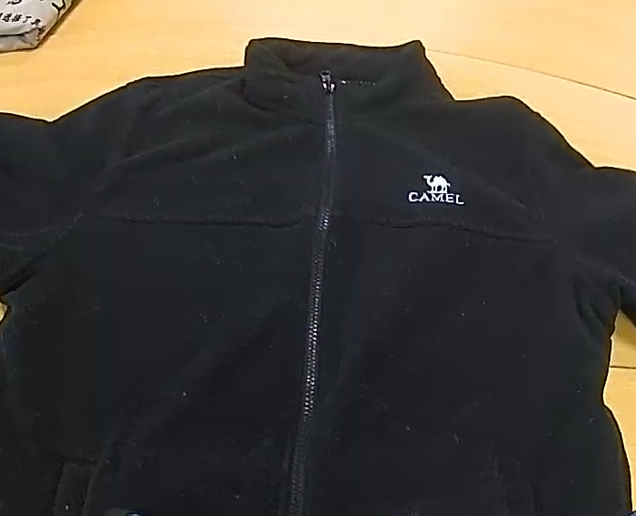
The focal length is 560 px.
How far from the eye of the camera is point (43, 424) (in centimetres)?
36.3

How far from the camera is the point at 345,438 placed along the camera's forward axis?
1.237 feet

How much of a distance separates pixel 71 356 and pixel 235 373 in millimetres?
130

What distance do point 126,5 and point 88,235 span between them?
1.262 ft

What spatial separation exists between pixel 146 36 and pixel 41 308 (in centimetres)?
37.2

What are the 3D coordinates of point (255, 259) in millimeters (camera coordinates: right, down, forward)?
(-50, 0, 451)

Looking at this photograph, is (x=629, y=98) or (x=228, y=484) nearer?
(x=228, y=484)

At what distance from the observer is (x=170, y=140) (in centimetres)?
51.3

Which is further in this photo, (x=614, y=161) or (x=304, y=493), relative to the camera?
(x=614, y=161)

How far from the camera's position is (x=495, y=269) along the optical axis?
0.458 meters

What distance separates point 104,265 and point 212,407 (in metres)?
0.152

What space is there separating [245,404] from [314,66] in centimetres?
36.2

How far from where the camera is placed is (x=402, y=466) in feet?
1.207

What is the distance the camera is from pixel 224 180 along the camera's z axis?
0.491 m

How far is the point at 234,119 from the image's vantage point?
1.744ft

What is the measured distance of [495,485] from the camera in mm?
361

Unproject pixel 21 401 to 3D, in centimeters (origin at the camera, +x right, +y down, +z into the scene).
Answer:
(-22.6, 9.8, 37.0)

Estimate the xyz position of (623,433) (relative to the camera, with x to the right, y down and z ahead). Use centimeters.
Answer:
(25.1, 13.9, 39.5)

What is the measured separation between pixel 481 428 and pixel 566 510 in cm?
9.2

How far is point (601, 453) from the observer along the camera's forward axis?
375 mm
